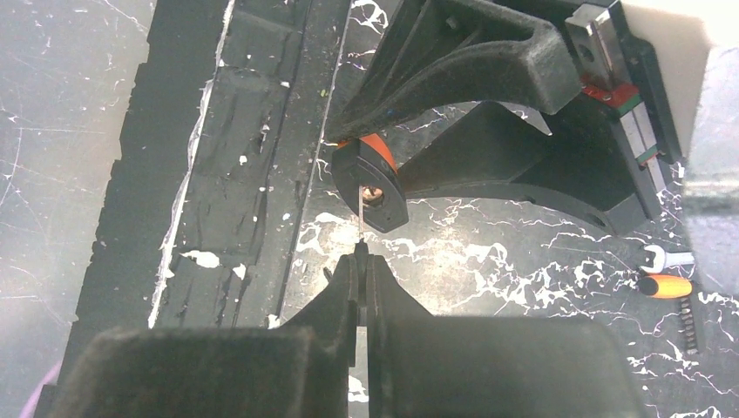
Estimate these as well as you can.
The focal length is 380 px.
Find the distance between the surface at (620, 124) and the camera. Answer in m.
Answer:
0.108
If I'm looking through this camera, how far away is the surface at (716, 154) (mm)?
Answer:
63
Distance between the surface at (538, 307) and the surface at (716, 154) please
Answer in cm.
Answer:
38.3
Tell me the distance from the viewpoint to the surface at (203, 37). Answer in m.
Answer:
0.314
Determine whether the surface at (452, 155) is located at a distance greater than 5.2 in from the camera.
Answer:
yes
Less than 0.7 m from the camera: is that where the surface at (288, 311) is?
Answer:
yes
